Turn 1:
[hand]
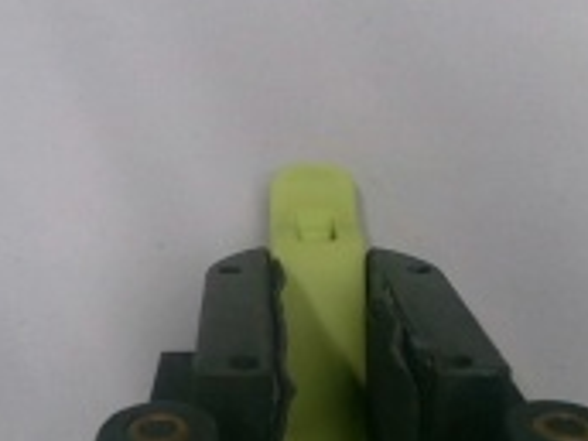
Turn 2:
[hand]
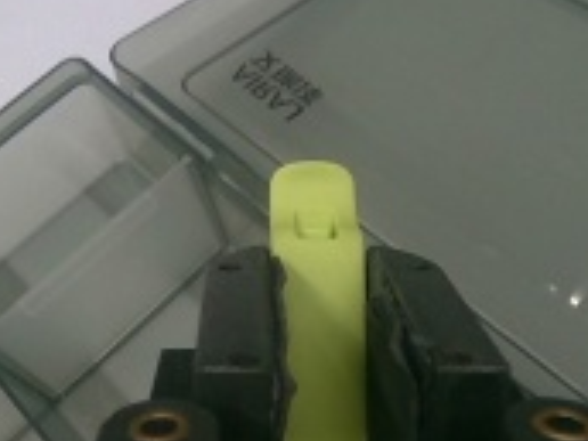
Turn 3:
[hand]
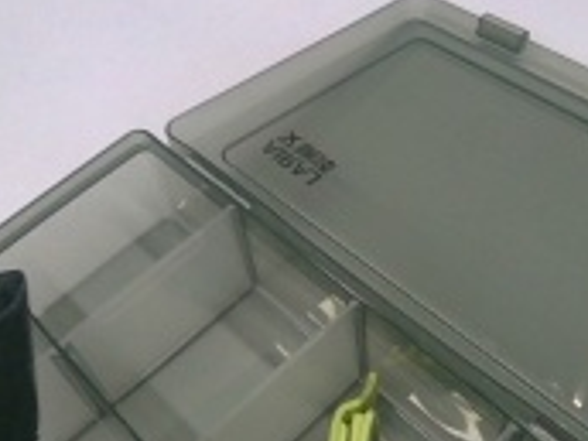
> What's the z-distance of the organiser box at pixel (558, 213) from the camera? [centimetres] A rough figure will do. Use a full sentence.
The estimated depth of the organiser box at pixel (558, 213) from the camera is 25 cm.
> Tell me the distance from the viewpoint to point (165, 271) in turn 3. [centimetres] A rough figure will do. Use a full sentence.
The camera's distance to point (165, 271) in turn 3 comes out to 21 cm.
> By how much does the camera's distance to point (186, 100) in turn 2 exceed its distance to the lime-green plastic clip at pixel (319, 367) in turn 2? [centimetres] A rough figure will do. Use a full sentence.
Relative to the lime-green plastic clip at pixel (319, 367) in turn 2, point (186, 100) in turn 2 is further back by 12 cm.
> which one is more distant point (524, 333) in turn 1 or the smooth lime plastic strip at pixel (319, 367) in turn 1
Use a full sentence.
Of point (524, 333) in turn 1 and the smooth lime plastic strip at pixel (319, 367) in turn 1, the more remote from the camera is point (524, 333) in turn 1.
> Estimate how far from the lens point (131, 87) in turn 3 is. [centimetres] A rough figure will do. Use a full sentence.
Measured from the camera, point (131, 87) in turn 3 is 32 cm away.
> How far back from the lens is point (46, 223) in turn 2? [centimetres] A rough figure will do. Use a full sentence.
The camera is separated from point (46, 223) in turn 2 by 21 cm.
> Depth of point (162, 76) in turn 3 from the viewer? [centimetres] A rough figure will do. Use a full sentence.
Point (162, 76) in turn 3 appears at a camera distance of 32 cm.
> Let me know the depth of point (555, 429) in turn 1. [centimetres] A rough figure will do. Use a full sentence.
The camera sees point (555, 429) in turn 1 at a depth of 7 cm.
